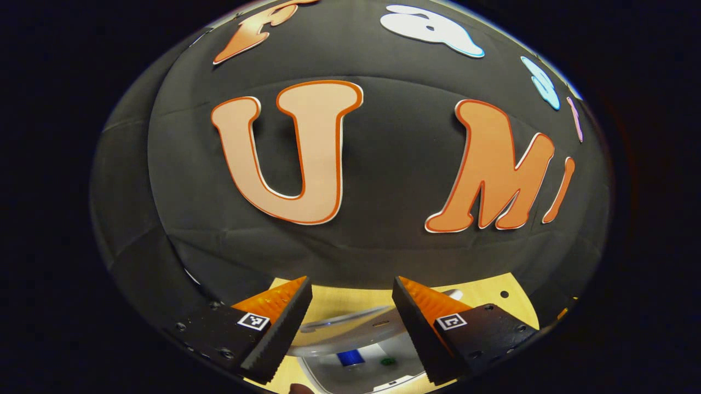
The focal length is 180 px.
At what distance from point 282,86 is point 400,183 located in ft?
0.934

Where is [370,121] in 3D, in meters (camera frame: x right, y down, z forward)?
(0.030, -0.139, 0.243)

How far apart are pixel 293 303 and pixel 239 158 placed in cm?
33.3

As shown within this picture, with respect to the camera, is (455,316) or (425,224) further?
(425,224)

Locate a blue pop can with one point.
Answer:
(351, 358)

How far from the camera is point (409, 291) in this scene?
0.363 ft

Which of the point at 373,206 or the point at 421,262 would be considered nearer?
the point at 373,206

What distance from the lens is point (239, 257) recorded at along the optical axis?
0.468m

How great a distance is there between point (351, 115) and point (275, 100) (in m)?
0.138

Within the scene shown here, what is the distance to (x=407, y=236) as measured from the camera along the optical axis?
0.367 m

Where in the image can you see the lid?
[342, 327]

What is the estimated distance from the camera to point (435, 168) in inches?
10.76

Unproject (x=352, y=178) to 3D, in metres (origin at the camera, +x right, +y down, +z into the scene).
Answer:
(0.003, -0.045, 0.298)

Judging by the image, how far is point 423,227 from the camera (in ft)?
1.147

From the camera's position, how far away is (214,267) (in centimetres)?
46.4

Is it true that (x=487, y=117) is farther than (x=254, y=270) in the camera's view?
No

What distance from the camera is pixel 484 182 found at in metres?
0.271

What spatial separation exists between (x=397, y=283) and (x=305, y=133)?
0.825ft

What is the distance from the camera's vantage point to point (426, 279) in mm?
477

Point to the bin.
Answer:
(408, 378)
